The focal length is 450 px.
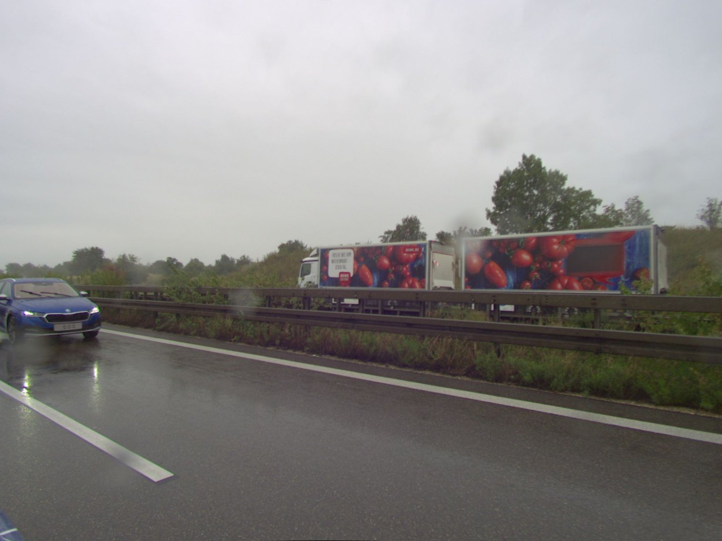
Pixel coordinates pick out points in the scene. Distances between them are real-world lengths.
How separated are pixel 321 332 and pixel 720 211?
14.5 m

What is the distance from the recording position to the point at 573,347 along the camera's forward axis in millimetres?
6146

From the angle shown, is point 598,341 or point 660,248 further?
point 660,248

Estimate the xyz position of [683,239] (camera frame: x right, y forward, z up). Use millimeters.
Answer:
(10991, 16277, 1048)

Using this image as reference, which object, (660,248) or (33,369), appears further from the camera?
(660,248)

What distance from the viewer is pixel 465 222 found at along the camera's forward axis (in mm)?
20405

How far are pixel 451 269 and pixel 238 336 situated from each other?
43.3ft

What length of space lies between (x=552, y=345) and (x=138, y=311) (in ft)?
38.4

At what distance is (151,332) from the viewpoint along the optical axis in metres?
12.3

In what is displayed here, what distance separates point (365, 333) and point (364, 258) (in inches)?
651

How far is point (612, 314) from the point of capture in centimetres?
810

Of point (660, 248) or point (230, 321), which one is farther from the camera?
point (660, 248)

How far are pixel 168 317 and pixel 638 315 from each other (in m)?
12.0

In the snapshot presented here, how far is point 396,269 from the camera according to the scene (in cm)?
2306

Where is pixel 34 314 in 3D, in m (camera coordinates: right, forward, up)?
(-7.36, 9.63, -0.97)

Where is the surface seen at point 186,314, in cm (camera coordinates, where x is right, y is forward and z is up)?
(-465, 1169, -115)

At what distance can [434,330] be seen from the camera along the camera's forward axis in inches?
291

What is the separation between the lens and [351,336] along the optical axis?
7.94 meters

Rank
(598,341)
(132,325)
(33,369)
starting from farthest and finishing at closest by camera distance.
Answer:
(132,325), (33,369), (598,341)

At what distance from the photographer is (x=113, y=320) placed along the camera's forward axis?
47.1 feet

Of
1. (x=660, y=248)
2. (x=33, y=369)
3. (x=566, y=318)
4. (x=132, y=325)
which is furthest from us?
(x=660, y=248)

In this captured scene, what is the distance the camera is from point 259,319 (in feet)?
32.5

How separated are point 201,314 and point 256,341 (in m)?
2.54
